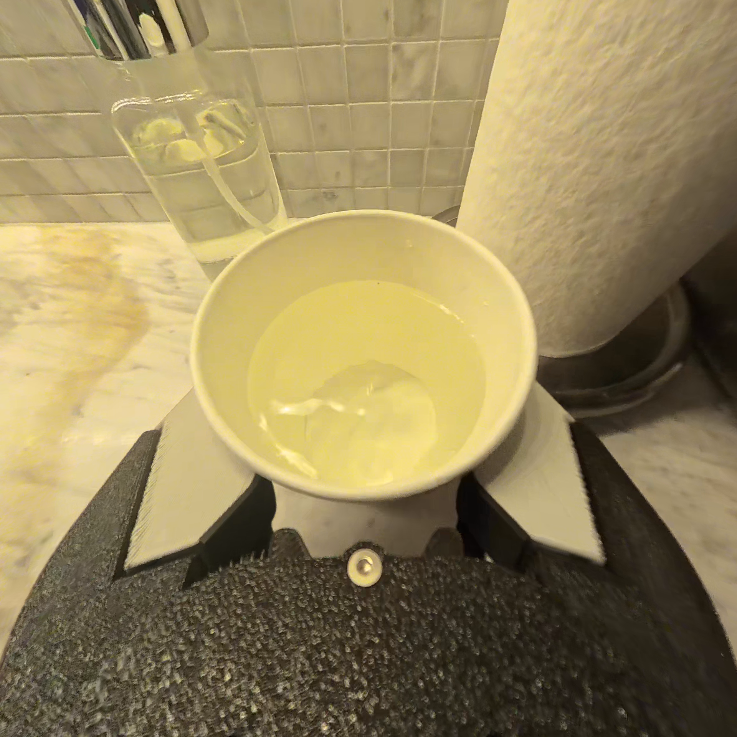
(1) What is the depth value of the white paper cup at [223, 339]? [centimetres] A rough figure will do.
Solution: About 9 centimetres from the camera.
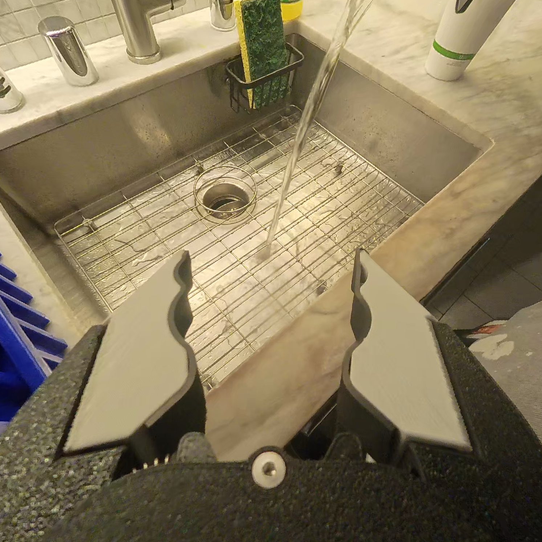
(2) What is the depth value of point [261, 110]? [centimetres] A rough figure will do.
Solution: About 65 centimetres from the camera.
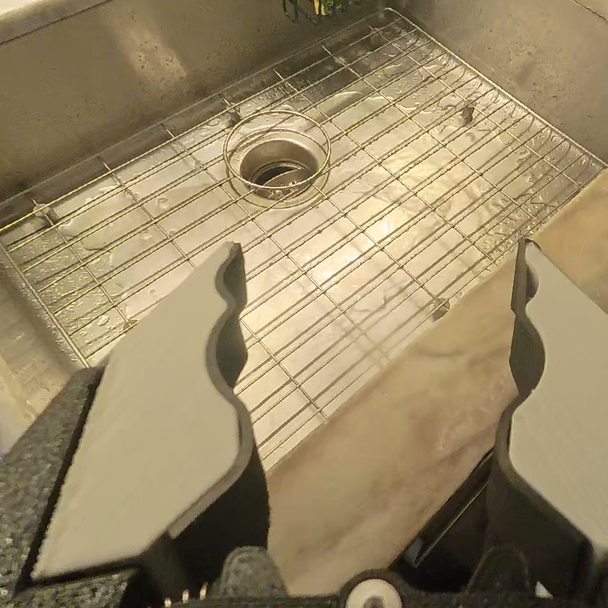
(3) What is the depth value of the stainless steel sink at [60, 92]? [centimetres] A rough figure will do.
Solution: About 51 centimetres from the camera.
